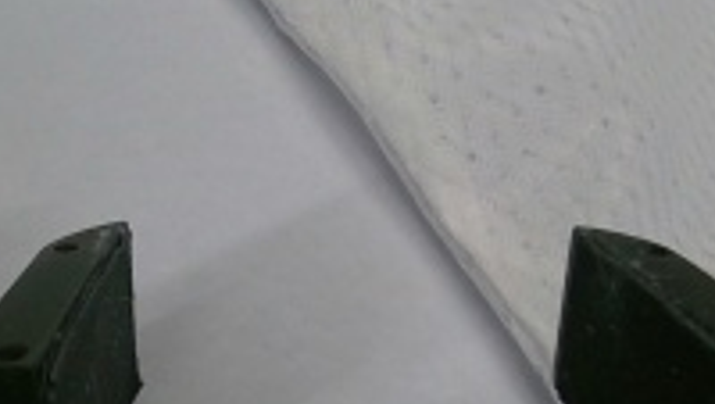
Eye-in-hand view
Input: Can you measure the spot at pixel (x=58, y=58) to the spot at pixel (x=359, y=291) (centimetres)? Roughly is fine.
Output: 7
Input: Does the spot at pixel (x=219, y=294) fall at a range of less than 7.7 cm from the camera? (Y/N)
Output: N.
Input: Find the distance between the spot at pixel (x=119, y=130) and the camera. Answer in centimetres. Roughly is fine.
Output: 14
Input: Quick one: how much further out is the spot at pixel (x=58, y=58) than the spot at pixel (x=695, y=380) (centimetres)? Roughly is fine.
Output: 7
Input: i need the depth for the spot at pixel (x=159, y=370)
Answer in centimetres. Roughly is fine.
Output: 12
